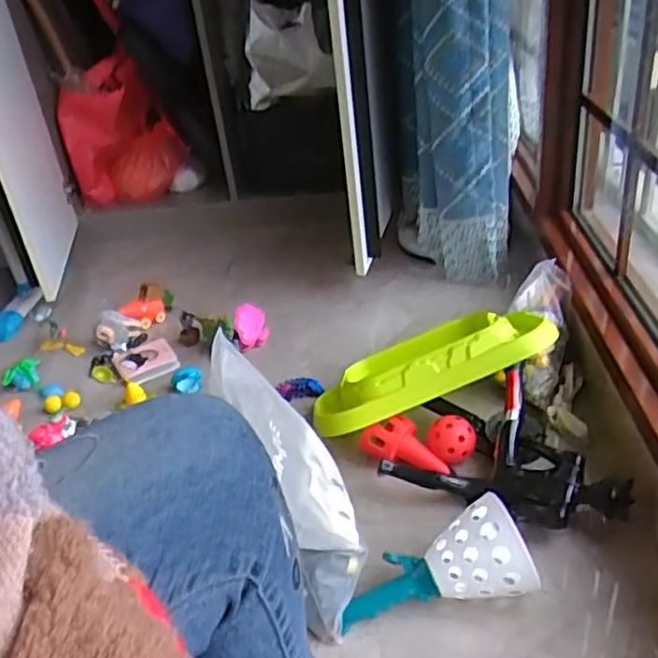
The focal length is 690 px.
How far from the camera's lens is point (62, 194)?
76.37 inches

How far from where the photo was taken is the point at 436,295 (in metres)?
1.512

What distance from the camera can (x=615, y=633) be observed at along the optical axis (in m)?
0.792

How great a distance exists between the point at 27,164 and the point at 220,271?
602 millimetres

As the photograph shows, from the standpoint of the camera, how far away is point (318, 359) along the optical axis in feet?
4.469

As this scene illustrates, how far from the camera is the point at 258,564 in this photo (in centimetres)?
41.1

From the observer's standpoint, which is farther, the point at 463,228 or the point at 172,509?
the point at 463,228

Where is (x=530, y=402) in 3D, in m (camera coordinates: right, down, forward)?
(0.323, 0.118, 1.106)

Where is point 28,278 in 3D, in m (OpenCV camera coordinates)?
(-0.706, -0.120, 1.620)

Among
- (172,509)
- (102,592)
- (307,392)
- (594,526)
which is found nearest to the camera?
(102,592)

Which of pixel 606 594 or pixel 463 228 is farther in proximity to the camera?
pixel 463 228

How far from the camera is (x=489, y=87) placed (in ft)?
4.474

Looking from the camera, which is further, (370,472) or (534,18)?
(534,18)

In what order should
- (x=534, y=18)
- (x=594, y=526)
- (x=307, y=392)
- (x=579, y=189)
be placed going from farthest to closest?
1. (x=534, y=18)
2. (x=579, y=189)
3. (x=307, y=392)
4. (x=594, y=526)

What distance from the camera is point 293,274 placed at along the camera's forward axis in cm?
173.9

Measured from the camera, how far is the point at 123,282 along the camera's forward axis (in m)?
1.900

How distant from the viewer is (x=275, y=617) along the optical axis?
1.446 ft

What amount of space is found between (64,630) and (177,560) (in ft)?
0.323

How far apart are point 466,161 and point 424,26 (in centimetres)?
31.8

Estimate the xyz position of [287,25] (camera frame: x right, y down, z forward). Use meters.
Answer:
(-0.107, -0.781, 1.776)

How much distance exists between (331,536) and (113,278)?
1.304 meters

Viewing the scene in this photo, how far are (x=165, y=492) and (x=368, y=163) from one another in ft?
4.006

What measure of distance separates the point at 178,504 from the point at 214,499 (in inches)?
0.82
